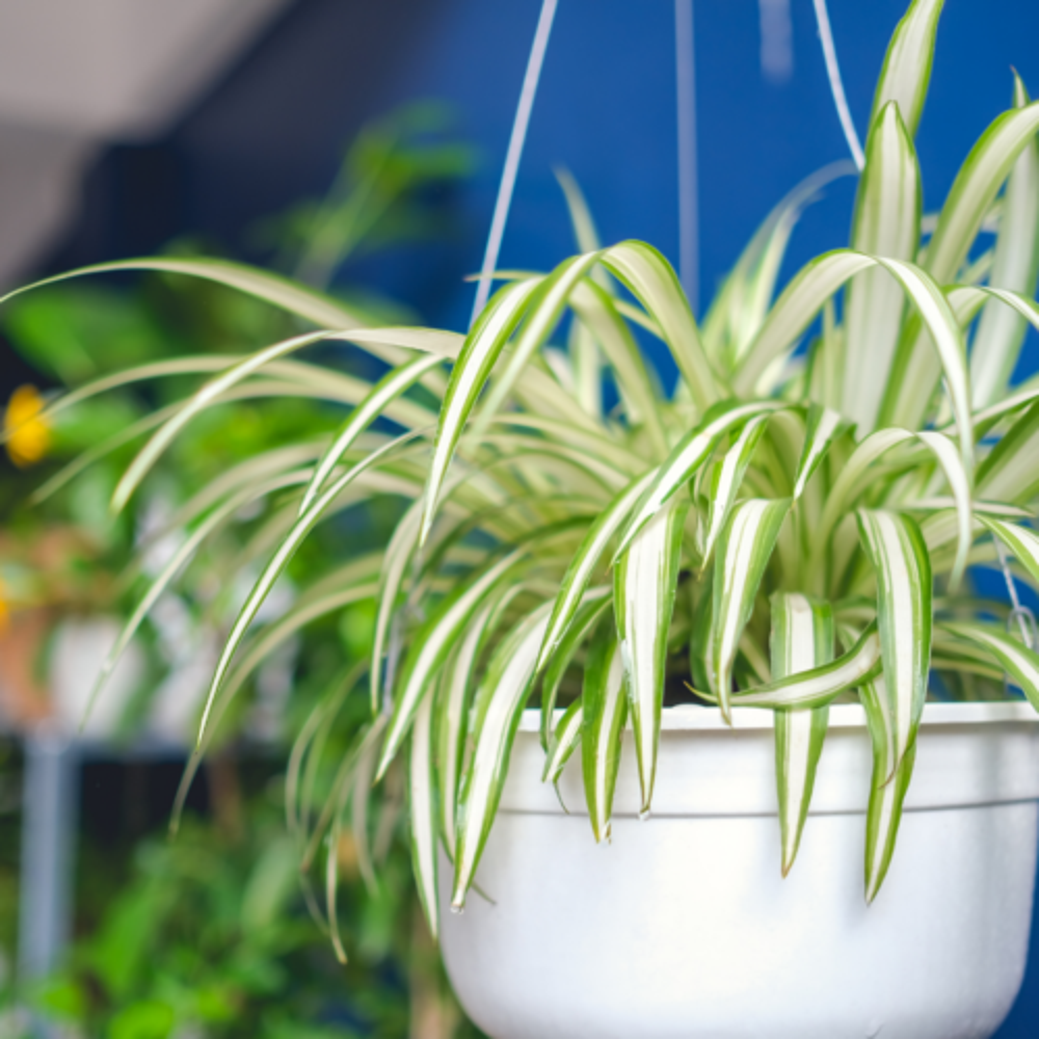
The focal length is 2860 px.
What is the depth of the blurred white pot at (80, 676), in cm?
228.2
